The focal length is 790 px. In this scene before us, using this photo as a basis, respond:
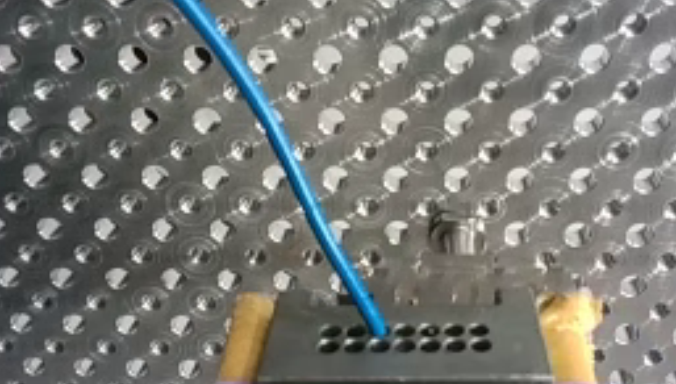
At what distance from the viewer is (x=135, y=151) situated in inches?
11.34

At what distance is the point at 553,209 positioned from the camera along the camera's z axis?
281mm

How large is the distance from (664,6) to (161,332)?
22.2cm

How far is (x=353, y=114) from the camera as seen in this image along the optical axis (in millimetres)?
273

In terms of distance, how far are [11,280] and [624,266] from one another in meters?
0.24

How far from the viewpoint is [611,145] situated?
0.27m

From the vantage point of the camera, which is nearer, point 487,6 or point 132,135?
point 487,6

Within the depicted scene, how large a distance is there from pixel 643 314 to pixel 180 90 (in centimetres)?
18.9

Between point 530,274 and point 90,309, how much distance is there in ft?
0.57

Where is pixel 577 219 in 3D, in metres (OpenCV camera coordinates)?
(0.086, 0.010, 0.280)

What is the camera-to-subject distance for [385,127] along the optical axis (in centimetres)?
27.4

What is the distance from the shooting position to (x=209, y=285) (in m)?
0.31

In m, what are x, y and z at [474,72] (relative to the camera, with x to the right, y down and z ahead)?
(0.045, -0.040, 0.261)

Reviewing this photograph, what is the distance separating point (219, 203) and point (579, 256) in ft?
0.44

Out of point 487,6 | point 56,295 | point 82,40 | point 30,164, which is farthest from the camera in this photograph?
point 56,295

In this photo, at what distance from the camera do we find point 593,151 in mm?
268

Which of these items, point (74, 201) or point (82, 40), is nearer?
point (82, 40)

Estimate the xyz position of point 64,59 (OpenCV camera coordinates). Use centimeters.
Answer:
(-9.3, -4.5, 28.0)

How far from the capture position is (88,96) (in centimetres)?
28.2

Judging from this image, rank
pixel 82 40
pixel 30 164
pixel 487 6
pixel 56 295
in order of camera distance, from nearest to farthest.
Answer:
pixel 487 6 → pixel 82 40 → pixel 30 164 → pixel 56 295

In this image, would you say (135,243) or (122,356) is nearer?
(135,243)

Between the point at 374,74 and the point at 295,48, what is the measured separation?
0.03 metres

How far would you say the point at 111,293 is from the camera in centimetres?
31.7
